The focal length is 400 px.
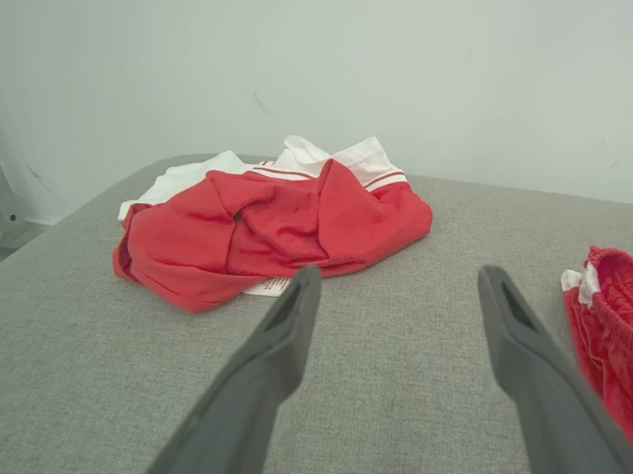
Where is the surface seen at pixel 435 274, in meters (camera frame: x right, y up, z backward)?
(0.085, -0.028, -0.280)

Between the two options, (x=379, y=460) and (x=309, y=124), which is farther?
(x=309, y=124)

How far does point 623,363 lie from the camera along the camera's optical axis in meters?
0.18

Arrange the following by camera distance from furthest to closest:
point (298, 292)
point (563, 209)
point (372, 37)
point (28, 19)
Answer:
point (28, 19) → point (372, 37) → point (563, 209) → point (298, 292)

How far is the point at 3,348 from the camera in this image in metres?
0.26

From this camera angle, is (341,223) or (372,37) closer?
(341,223)

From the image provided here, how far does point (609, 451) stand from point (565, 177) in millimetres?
627

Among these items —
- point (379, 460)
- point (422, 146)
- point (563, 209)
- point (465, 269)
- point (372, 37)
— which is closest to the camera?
point (379, 460)

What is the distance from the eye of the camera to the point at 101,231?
1.194ft

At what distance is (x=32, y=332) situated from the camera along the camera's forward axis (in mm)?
267

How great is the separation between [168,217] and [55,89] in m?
0.58

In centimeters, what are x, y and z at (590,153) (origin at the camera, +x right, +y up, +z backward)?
(40.7, 12.7, -53.2)

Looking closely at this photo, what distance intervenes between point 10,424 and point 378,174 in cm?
28.9

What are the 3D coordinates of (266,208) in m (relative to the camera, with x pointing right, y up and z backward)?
(-0.034, 0.020, -0.290)

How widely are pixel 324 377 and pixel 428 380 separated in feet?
0.19

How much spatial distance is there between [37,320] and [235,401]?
259mm

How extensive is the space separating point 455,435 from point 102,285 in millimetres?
246

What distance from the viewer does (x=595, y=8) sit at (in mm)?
445

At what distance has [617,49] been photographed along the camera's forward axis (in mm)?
458

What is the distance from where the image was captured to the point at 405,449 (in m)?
0.19

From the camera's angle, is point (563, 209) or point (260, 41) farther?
point (260, 41)

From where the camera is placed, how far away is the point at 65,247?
34.7 cm

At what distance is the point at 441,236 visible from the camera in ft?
1.05
